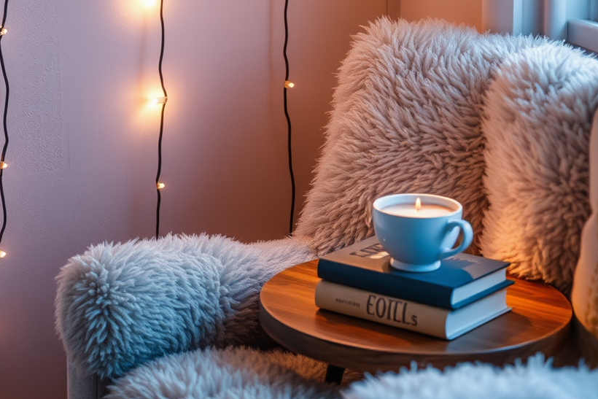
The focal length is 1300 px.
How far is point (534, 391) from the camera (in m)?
1.288
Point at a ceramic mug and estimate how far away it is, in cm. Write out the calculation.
Location: (419, 230)
Endpoints: (372, 219), (470, 239)
Apparent size = sqrt((470 - 372)^2 + (239 - 219)^2) = 100 px
Actual size ≈ 11.8 cm
Depth = focal length * actual size / apparent size = 1300 * 11.8 / 100 = 153.4 cm
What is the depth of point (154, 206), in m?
2.274
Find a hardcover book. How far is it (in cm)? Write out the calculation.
Location: (415, 285)
Endpoints: (319, 265), (508, 285)
Apparent size = sqrt((508 - 319)^2 + (285 - 265)^2) = 190 px
Actual size ≈ 22.4 cm
Depth = focal length * actual size / apparent size = 1300 * 22.4 / 190 = 153.3 cm
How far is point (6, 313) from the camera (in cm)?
216.6
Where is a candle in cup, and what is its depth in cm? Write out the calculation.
Location: (417, 210)
Endpoints: (381, 209), (453, 212)
Apparent size = sqrt((453 - 381)^2 + (212 - 209)^2) = 72 px
Actual size ≈ 8.6 cm
Depth = focal length * actual size / apparent size = 1300 * 8.6 / 72 = 155.3 cm
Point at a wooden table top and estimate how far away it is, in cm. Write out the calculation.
Location: (401, 345)
Endpoints: (262, 323), (566, 334)
Apparent size = sqrt((566 - 262)^2 + (334 - 323)^2) = 304 px
Actual size ≈ 35.5 cm
Depth = focal length * actual size / apparent size = 1300 * 35.5 / 304 = 151.8 cm
